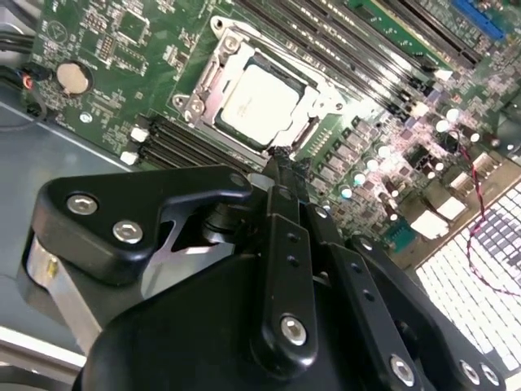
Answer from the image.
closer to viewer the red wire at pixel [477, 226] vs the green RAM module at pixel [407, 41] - the green RAM module
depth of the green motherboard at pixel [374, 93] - 214 mm
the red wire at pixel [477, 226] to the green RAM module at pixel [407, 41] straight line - 130 mm
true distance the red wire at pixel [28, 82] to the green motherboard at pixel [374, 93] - 221 mm
